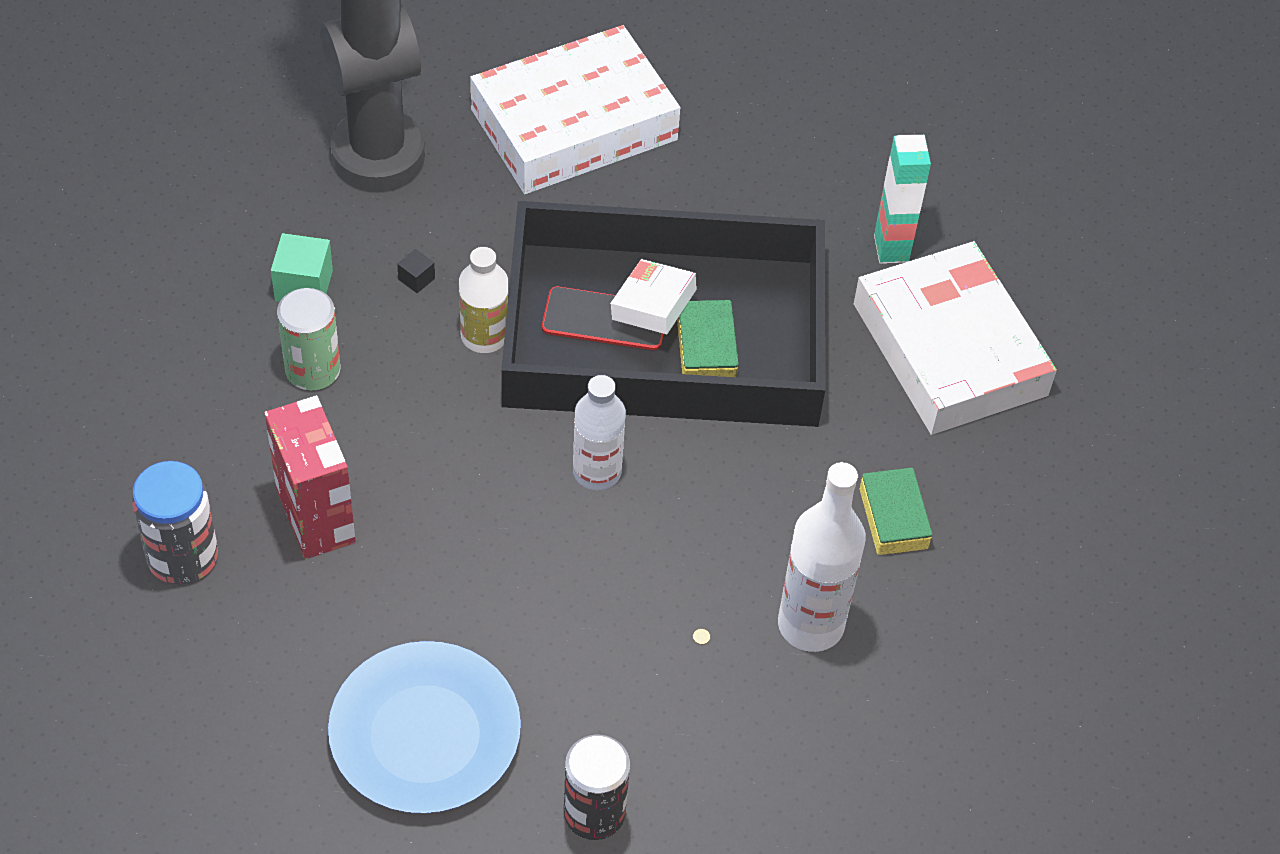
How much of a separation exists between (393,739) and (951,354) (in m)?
0.814

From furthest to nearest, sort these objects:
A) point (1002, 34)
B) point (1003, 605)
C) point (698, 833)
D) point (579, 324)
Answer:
point (1002, 34) → point (579, 324) → point (1003, 605) → point (698, 833)

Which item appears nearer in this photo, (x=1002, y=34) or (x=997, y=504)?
(x=997, y=504)

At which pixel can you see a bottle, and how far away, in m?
[483, 302], 2.694 m

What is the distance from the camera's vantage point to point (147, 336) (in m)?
2.767

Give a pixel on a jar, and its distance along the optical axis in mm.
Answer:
[175,522], 2468 mm

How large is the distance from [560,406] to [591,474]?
0.392 feet

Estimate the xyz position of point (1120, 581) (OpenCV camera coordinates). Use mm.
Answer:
(553, 178, 2631)

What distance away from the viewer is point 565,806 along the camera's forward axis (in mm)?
2397

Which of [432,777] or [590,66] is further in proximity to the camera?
[590,66]

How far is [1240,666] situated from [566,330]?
885mm

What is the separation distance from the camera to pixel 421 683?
250.9cm

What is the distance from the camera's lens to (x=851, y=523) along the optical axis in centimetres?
239.0

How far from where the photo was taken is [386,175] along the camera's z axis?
9.478 ft

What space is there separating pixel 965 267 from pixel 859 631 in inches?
20.20

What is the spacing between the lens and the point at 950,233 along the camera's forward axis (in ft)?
9.573

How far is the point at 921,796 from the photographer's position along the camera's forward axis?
2.463m

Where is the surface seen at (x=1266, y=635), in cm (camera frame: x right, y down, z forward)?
(71.3, 23.7, 259.8)

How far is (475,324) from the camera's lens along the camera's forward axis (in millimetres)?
2731
